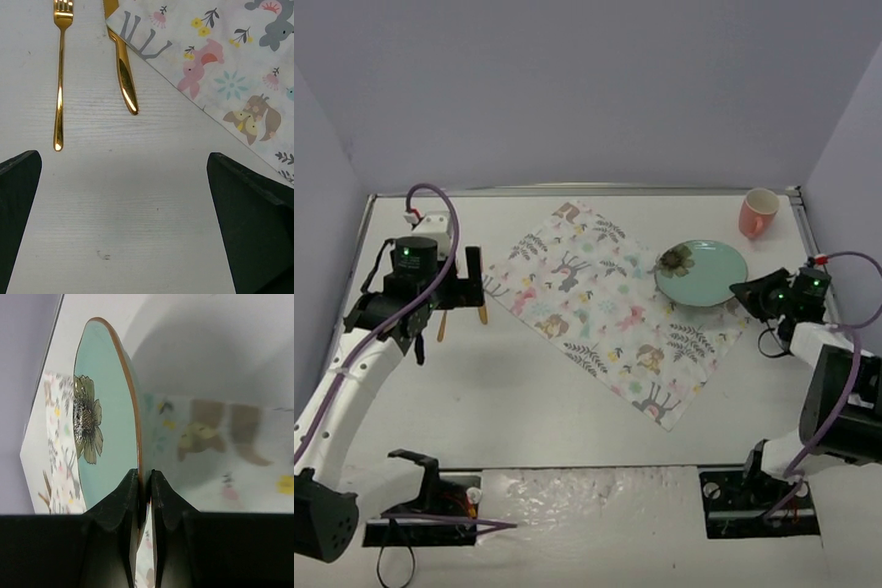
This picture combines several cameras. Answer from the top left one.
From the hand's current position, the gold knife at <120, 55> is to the left.
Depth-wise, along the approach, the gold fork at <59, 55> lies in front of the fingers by 20.3 cm.
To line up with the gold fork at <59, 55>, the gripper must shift left.
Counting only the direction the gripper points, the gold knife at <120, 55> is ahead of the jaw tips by 20.4 cm.
